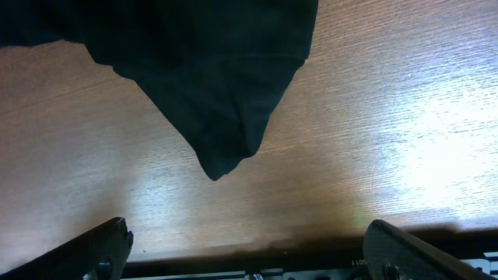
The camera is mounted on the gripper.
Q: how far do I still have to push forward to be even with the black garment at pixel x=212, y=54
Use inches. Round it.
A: 5 inches
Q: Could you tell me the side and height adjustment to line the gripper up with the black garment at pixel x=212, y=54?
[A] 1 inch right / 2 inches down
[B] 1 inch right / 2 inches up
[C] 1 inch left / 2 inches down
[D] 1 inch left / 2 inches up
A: D
